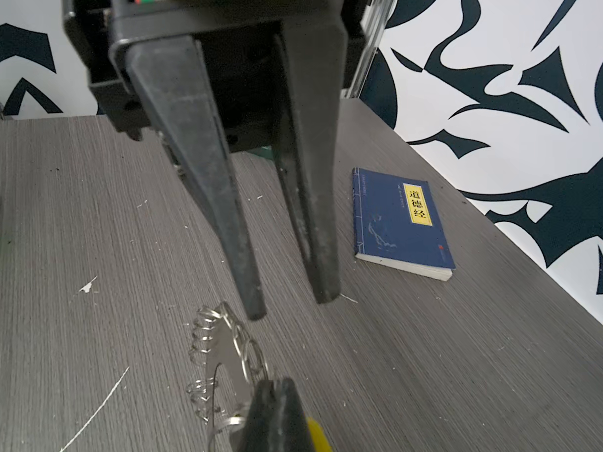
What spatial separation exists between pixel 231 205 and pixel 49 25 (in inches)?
23.14

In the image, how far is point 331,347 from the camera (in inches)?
14.39

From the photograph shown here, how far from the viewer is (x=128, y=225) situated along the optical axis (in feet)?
1.302

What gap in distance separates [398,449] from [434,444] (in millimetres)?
37

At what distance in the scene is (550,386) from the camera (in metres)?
0.408

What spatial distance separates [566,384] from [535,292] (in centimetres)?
12.3

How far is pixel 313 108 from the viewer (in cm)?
9.9

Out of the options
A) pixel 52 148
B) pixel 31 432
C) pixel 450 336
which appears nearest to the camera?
pixel 31 432

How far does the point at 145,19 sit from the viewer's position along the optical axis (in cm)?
9.3

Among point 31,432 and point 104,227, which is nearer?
point 31,432

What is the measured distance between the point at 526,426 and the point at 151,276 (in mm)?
417

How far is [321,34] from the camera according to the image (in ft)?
0.328

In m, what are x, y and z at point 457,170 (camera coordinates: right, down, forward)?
(0.297, -0.103, 0.664)

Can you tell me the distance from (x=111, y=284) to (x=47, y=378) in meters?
0.094

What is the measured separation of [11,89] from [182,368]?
0.520m

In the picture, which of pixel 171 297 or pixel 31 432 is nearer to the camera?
pixel 31 432

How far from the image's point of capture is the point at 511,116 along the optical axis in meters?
0.571

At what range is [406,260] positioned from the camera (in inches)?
17.98

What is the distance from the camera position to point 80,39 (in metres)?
0.097

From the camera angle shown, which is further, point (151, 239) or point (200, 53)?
point (151, 239)

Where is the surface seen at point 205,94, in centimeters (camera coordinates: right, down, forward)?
(-2.8, -3.5, 9.2)

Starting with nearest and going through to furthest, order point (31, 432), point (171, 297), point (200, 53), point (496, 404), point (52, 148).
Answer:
point (200, 53)
point (31, 432)
point (171, 297)
point (496, 404)
point (52, 148)

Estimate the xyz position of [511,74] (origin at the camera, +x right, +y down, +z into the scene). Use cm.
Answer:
(33.9, -23.3, 55.8)
